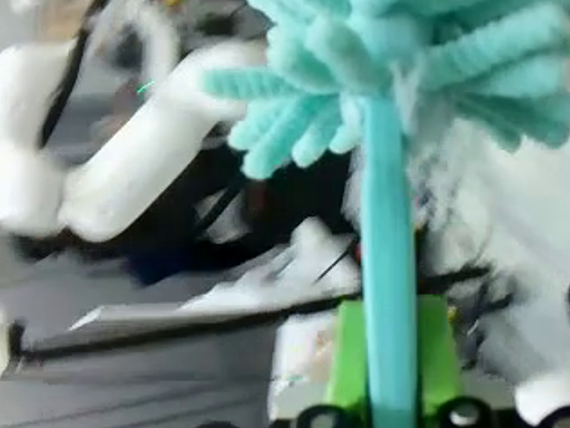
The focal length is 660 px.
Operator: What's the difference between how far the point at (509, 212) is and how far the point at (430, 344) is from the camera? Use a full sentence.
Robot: Along the viewing axis, the point at (509, 212) lies beyond the point at (430, 344) by 75.8 cm.
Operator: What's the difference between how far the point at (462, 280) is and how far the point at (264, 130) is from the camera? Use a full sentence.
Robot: Along the viewing axis, the point at (462, 280) lies beyond the point at (264, 130) by 78.4 cm.
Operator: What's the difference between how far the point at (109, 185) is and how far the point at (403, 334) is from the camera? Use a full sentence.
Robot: Along the viewing axis, the point at (109, 185) lies beyond the point at (403, 334) by 80.5 cm.
